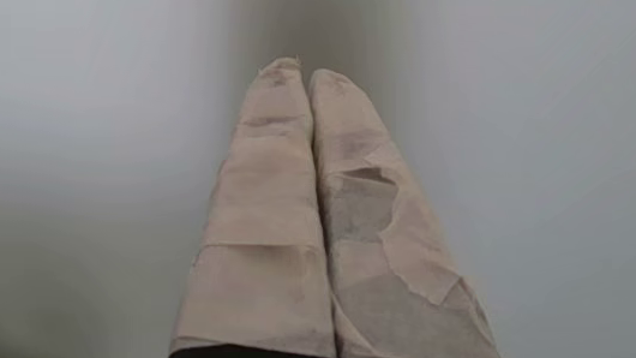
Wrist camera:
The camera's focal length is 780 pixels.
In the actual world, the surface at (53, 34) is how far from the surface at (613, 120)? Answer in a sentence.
The surface at (613, 120) lies at a distance from the surface at (53, 34) of about 40.0 centimeters.
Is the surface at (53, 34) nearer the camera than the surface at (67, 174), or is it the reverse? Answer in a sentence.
Of the surface at (53, 34) and the surface at (67, 174), the shallower in depth is the surface at (53, 34).
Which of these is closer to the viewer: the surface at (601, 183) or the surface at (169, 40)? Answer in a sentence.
For the surface at (601, 183) versus the surface at (169, 40), closer to the camera is the surface at (169, 40).
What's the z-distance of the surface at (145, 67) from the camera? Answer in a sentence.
The range from the camera to the surface at (145, 67) is 52.9 centimeters.
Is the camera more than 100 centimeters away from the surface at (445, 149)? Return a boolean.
false
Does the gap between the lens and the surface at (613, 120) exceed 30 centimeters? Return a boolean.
true
